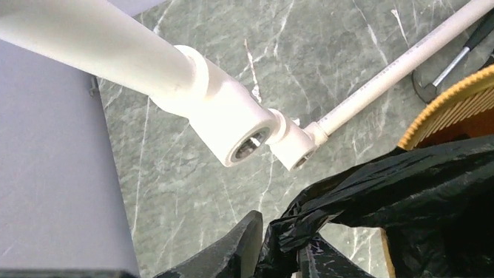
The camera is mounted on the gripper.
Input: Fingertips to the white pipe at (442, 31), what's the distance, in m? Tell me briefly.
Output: roughly 0.391 m
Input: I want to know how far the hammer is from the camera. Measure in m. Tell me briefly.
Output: 0.424 m, roughly.
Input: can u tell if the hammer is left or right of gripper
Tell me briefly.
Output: My answer: right.
